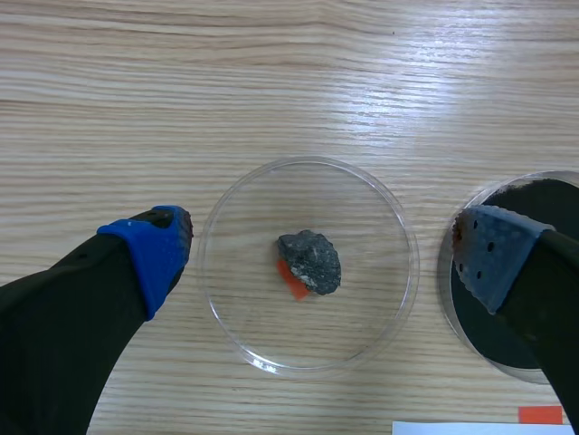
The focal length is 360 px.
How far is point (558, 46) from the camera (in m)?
0.157
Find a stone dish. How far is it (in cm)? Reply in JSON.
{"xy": [398, 217], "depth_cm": 15.5}
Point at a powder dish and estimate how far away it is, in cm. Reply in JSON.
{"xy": [494, 340], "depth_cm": 15.4}
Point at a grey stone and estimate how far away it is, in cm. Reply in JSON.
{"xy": [310, 261], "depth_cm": 14.2}
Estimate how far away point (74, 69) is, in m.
0.153
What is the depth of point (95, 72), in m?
0.153
